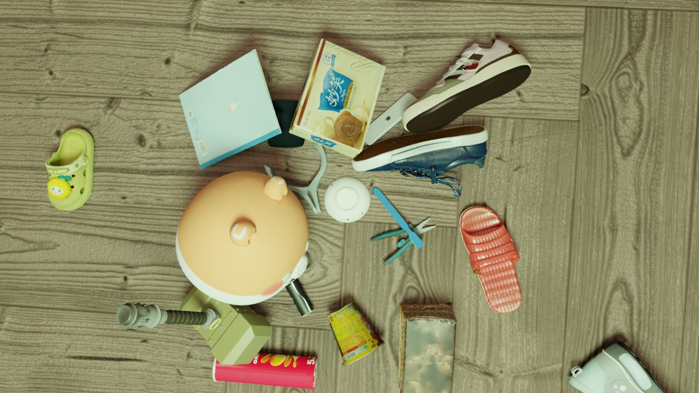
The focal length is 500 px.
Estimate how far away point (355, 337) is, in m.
1.038
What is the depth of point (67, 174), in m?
1.084
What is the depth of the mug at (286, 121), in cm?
107.4
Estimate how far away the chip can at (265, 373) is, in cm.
110.7
